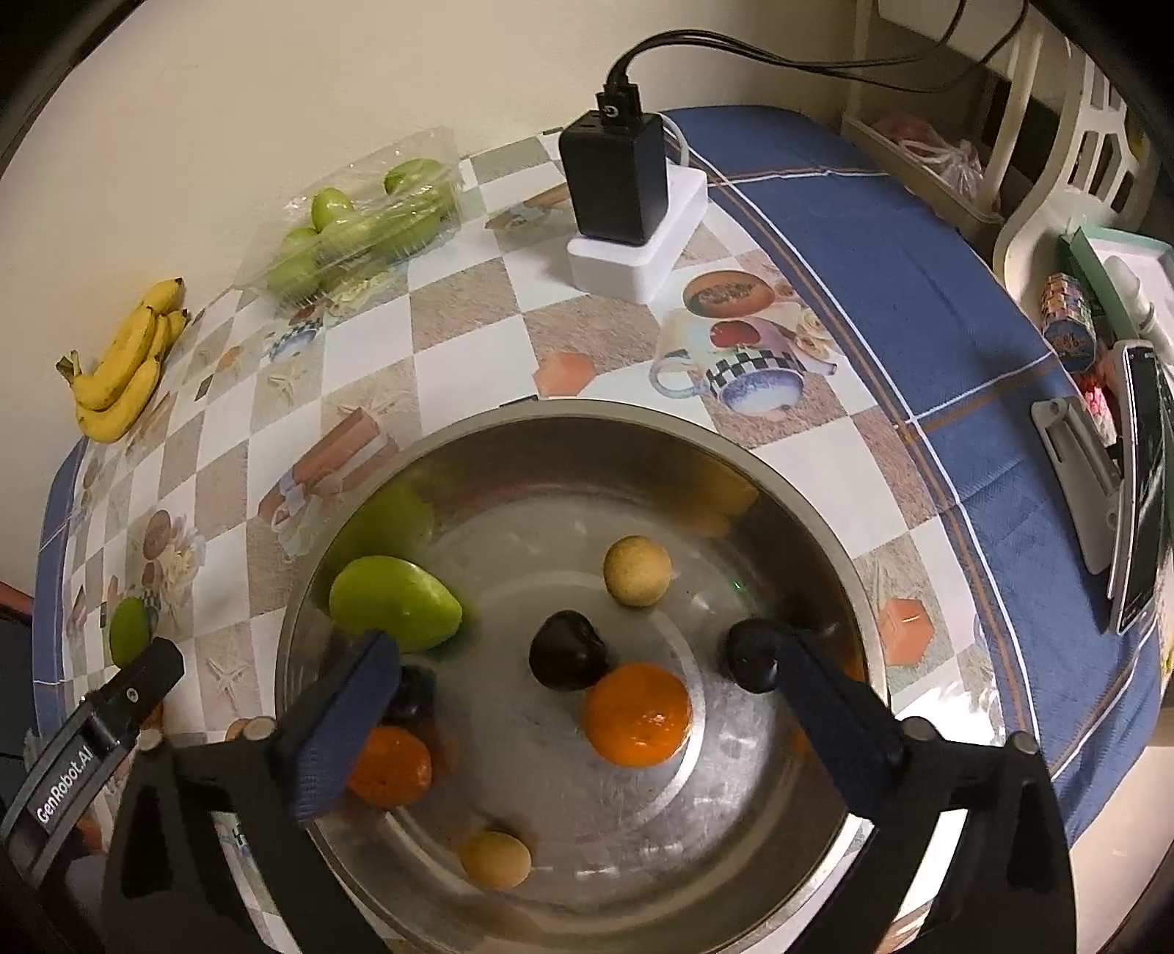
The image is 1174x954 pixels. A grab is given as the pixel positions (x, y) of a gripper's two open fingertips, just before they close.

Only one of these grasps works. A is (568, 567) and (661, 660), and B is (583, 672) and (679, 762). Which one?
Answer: B

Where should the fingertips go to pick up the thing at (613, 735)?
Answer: [[561, 693], [716, 725]]

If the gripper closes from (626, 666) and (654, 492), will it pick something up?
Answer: No

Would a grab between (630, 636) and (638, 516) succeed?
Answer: Yes

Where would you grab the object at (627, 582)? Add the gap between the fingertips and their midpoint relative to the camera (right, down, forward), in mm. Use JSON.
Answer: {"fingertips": [[578, 586], [696, 565]], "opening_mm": 47, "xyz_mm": [21, 28, 174]}

